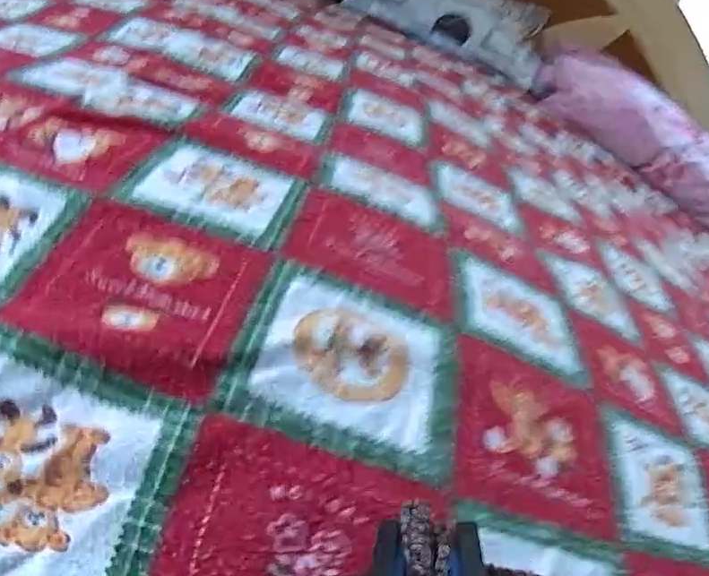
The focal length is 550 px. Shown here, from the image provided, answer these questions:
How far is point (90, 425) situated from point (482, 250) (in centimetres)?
28.4

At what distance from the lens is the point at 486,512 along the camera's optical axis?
0.19 meters

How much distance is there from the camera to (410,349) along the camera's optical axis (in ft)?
0.81

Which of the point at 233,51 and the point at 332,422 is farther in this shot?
the point at 233,51

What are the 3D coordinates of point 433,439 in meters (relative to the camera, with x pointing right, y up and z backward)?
(0.031, -0.060, -0.210)

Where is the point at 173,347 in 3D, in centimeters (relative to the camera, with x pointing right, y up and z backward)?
(-6.8, -2.0, -19.7)

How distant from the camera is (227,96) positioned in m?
0.44

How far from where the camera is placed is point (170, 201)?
0.27 meters

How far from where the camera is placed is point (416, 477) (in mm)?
193

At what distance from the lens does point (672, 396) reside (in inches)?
13.82

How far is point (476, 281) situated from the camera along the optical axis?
32.7 centimetres

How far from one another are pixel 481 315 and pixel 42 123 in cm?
28.8

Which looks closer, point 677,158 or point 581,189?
point 581,189

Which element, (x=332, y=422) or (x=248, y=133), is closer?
(x=332, y=422)

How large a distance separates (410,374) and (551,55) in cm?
127.1

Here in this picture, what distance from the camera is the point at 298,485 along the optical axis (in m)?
0.17

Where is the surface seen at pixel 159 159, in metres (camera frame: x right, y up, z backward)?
(-0.113, 0.078, -0.299)

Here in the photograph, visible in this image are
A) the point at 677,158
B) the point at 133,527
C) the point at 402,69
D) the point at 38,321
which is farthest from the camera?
the point at 677,158

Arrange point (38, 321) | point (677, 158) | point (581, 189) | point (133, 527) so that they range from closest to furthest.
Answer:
point (133, 527)
point (38, 321)
point (581, 189)
point (677, 158)

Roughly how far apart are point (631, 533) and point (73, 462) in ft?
0.79

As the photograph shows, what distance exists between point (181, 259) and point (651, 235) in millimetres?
685

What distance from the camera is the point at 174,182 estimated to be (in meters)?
0.28

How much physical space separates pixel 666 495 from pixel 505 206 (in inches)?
12.31
